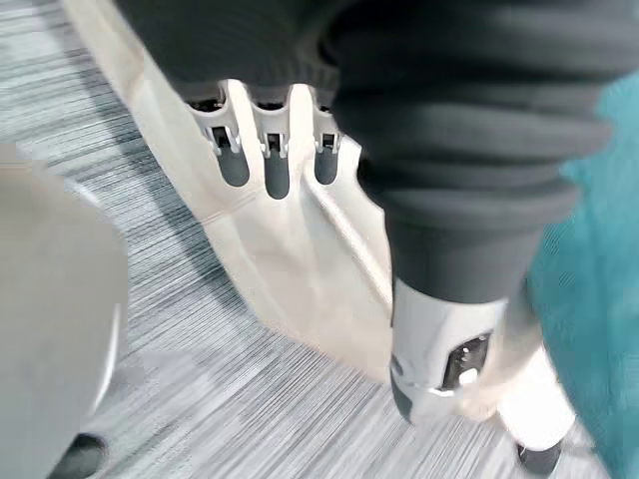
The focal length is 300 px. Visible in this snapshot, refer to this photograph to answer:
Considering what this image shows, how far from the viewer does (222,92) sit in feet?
0.343

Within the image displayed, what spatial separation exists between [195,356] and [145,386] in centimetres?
8.2

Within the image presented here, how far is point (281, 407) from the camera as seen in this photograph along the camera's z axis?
596 mm

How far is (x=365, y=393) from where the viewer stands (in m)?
0.700

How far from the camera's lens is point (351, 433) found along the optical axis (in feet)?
2.206

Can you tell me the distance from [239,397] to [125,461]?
18.5cm

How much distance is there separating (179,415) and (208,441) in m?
0.072

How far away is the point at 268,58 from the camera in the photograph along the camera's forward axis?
7.2 centimetres

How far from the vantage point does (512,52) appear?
4.3 centimetres

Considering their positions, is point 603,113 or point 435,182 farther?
point 603,113

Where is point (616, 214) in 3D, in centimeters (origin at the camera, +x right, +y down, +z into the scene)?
(15.7, -1.8, 16.1)

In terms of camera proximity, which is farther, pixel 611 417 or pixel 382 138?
pixel 611 417

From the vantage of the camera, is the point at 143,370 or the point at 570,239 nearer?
the point at 570,239

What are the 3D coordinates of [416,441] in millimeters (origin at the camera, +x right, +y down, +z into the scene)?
(232, 493, 768)

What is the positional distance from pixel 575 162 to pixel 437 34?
0.550ft

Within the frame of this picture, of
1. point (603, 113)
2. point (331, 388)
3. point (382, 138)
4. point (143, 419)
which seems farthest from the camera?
point (331, 388)

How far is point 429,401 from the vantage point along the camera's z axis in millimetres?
95

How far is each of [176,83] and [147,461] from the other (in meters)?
0.604

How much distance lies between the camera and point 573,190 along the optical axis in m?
0.063

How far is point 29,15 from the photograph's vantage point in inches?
18.13

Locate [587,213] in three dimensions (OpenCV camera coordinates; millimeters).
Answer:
(144, -19, 165)

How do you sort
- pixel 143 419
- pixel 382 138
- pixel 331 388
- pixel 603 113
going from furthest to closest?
pixel 331 388
pixel 143 419
pixel 603 113
pixel 382 138

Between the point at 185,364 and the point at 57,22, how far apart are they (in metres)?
0.596
